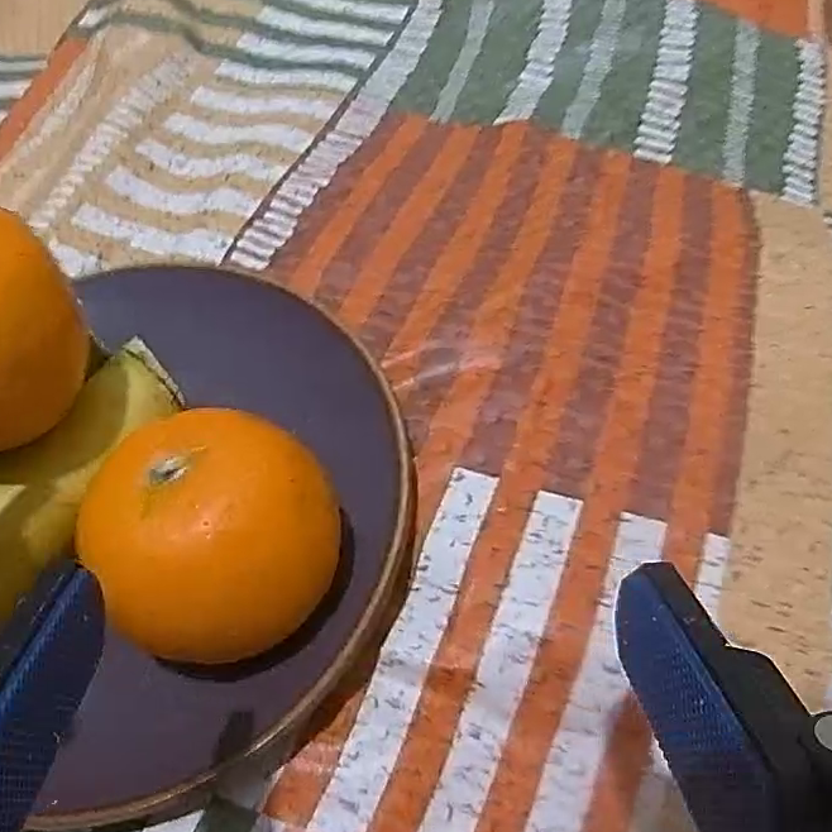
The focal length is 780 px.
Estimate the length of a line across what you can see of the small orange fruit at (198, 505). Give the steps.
True span ≈ 6.0 cm
Opposite edges: (158, 421), (266, 649)
Span in pixels = √((266 - 158)² + (649 - 421)²) = 252 px
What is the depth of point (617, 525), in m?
0.197
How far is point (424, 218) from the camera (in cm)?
29.1
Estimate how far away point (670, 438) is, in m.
0.211
